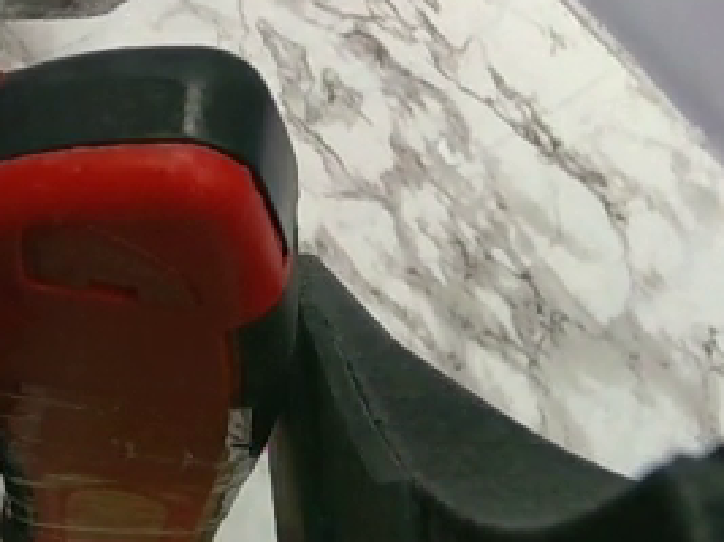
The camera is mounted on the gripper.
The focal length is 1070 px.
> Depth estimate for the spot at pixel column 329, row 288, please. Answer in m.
Its depth is about 0.126 metres.
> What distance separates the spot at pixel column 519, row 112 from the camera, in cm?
Close to 55.2 centimetres.
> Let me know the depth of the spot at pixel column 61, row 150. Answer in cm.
7.4 centimetres.
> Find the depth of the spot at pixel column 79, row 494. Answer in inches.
Approximately 5.1 inches.
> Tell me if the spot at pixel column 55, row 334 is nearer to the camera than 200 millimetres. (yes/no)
yes
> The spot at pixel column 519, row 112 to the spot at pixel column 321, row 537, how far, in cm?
~48.5 centimetres
